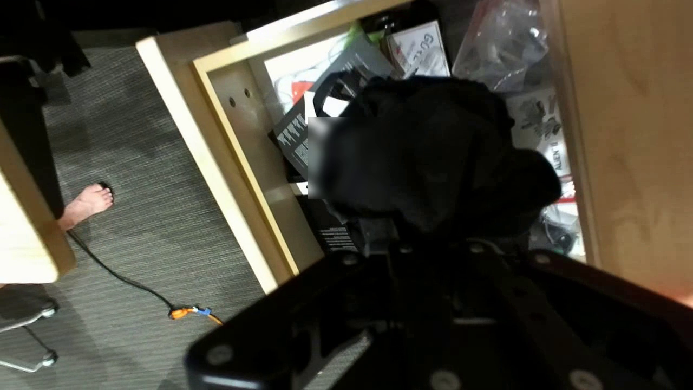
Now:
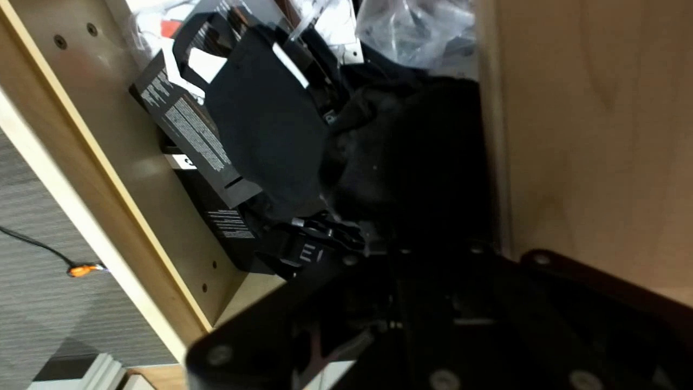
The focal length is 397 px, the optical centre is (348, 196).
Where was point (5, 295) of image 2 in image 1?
[115, 338]
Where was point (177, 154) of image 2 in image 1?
[301, 182]
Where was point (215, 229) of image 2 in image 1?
[324, 246]
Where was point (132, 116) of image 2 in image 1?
[270, 154]
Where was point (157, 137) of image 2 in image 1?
[286, 170]
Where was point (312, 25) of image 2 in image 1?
[413, 73]
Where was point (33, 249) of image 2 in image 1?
[141, 294]
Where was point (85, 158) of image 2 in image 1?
[244, 185]
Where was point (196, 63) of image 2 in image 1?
[328, 108]
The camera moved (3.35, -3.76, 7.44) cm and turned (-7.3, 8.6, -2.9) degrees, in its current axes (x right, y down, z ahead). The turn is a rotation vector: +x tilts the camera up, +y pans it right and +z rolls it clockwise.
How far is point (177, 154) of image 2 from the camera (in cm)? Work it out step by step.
Match in image 1: (301, 182)
Lens distortion: small
Corrected for the turn = (301, 182) rotated by (7.3, -8.6, 2.9) degrees = (240, 126)
Shift in x = 240 − 177 = 63 px
Pixels from centre = 240 − 348 = -108 px
Depth = (focal length × move right − pixels from centre × move ahead) ÷ shift = (397 × 3.35 − (-108) × 7.44) ÷ 63 = (1329.95 − (-803.52)) ÷ 63 = 2133.47 ÷ 63 = 33.9 cm
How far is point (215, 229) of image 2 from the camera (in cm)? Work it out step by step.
Match in image 1: (324, 246)
Lens distortion: small
Corrected for the turn = (324, 246) rotated by (7.3, -8.6, 2.9) degrees = (262, 193)
Shift in x = 262 − 215 = 47 px
Pixels from centre = 262 − 348 = -86 px
Depth = (focal length × move right − pixels from centre × move ahead) ÷ shift = (397 × 3.35 − (-86) × 7.44) ÷ 47 = (1329.95 − (-639.84)) ÷ 47 = 1969.79 ÷ 47 = 41.9 cm
